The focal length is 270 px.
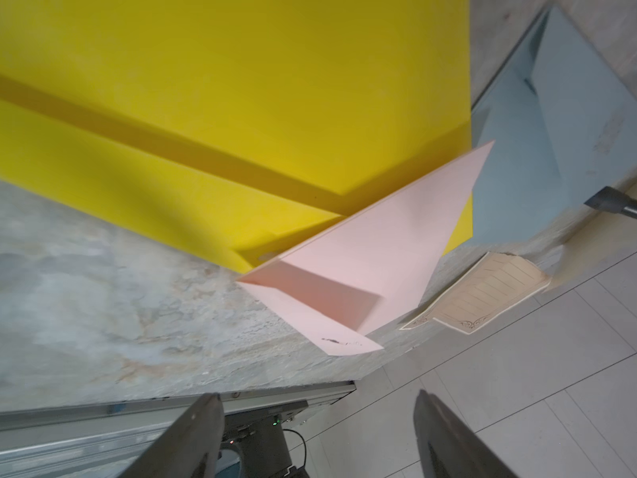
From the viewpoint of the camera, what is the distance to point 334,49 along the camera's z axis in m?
0.07

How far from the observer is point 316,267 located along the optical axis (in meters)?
0.12

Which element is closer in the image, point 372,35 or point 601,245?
point 372,35

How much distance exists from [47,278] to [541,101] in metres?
0.19

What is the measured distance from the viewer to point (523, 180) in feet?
0.54

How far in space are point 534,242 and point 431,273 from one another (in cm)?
15.9

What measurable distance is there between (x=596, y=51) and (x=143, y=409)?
1.062ft

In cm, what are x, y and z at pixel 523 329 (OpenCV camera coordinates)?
(39.4, 16.3, 50.3)

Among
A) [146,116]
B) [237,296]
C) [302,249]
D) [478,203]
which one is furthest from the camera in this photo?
[478,203]

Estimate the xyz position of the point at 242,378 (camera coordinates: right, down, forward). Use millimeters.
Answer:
(-65, 112, 224)

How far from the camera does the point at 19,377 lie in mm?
107

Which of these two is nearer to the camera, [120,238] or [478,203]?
[120,238]

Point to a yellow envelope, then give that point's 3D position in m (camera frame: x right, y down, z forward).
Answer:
(195, 103), at (-0.028, -0.029, 0.063)

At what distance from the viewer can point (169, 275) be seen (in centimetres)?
10.1

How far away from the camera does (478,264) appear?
26.8 cm

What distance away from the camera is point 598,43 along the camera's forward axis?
105 mm

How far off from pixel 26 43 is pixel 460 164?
12.2 centimetres

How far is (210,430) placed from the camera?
0.08 metres
